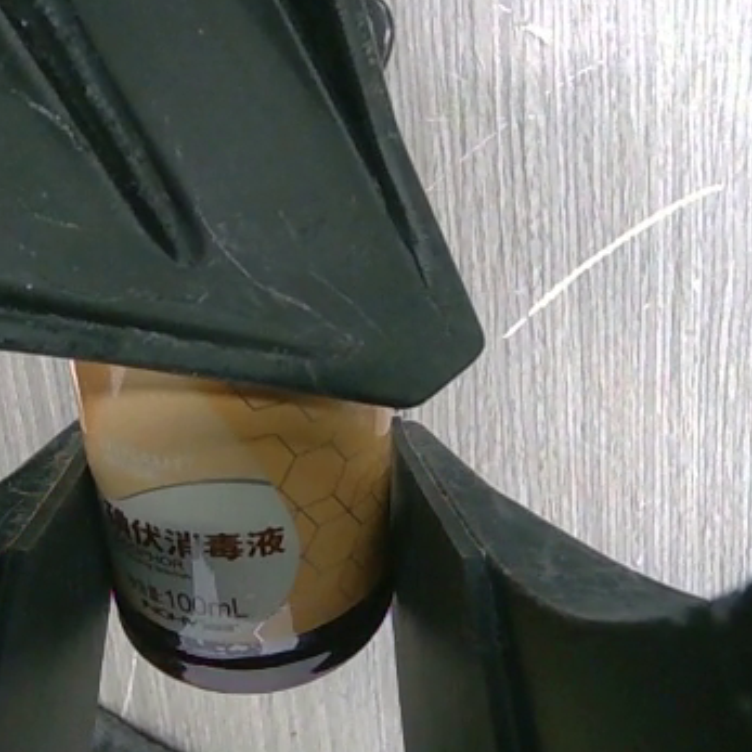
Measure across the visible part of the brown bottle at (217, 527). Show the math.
Physical span ≈ 3.8 cm
Edge pixels: (107, 526), (387, 529)
Span in pixels = √((387 - 107)² + (529 - 526)²) = 280 px
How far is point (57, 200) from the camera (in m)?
0.078
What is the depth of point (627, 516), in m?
0.291
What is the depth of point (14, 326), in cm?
7.6
